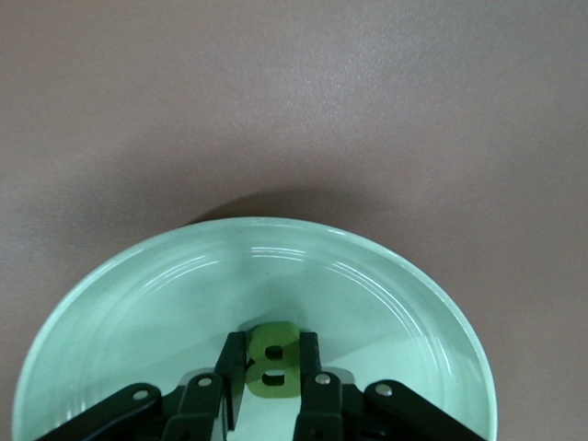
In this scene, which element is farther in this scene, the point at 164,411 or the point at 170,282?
the point at 170,282

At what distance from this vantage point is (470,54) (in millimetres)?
140

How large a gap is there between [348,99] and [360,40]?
0.075 feet

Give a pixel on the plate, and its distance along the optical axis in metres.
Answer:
[258, 267], 0.149 metres

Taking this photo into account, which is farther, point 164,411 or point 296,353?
point 296,353

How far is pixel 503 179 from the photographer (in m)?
0.151

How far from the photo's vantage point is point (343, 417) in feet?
0.342

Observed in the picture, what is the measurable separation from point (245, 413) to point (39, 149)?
5.78 inches

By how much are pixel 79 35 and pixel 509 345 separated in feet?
0.749

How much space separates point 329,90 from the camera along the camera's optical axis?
142 millimetres

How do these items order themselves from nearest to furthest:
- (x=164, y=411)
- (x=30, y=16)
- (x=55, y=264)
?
(x=164, y=411), (x=30, y=16), (x=55, y=264)

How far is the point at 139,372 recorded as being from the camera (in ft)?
0.521

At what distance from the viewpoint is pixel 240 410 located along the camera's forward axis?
0.547 ft

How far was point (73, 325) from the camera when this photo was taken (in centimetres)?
14.0

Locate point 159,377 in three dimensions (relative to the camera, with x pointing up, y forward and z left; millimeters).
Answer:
(-71, 160, 61)

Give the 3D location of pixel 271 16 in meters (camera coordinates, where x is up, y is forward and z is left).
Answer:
(0.078, 0.136, 0.008)

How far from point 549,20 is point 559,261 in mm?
101

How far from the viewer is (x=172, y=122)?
0.143 meters
